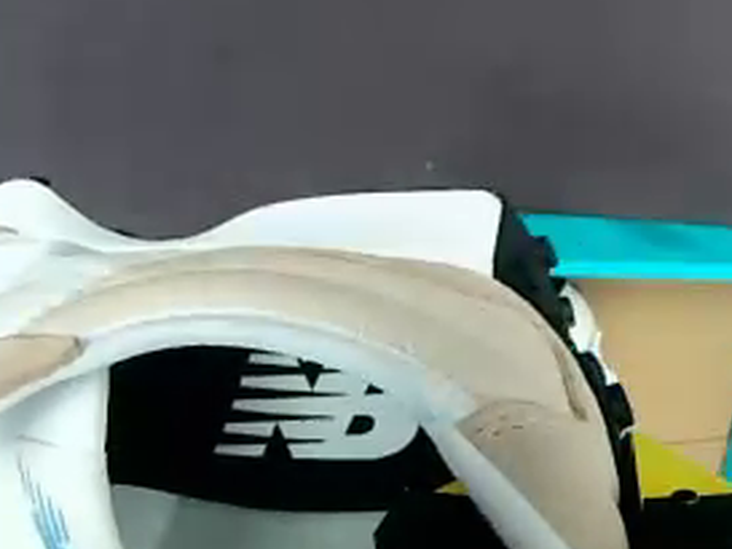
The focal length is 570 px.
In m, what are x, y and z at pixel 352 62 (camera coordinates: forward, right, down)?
(0.386, -0.017, -0.147)

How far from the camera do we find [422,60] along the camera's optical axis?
0.381 m

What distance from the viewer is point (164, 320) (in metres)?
0.087

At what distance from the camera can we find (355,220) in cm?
13.8

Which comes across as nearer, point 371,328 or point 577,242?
point 371,328

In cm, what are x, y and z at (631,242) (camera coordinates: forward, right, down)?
(32.6, 16.6, -2.0)

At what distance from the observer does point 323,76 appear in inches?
15.40

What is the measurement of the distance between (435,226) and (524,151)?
0.287m

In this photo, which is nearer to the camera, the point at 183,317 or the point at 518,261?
the point at 183,317

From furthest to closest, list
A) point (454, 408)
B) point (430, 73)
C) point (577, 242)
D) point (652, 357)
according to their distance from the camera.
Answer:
point (652, 357) → point (430, 73) → point (577, 242) → point (454, 408)

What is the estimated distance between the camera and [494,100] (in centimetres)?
38.4

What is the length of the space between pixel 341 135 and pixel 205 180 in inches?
4.47

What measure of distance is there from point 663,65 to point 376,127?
0.222 meters

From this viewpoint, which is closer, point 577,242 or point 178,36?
point 577,242

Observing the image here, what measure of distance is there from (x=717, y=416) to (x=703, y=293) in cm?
13.5

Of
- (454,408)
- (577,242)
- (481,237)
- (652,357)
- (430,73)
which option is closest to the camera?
(454,408)

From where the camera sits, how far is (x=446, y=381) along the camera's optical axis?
76 millimetres

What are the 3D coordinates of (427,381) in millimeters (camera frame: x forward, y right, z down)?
(77, 8, 15)

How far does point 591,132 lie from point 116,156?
0.376 metres

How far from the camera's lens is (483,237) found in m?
0.132

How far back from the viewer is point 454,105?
1.275 ft

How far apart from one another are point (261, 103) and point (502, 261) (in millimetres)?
316

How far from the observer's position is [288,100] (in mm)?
398
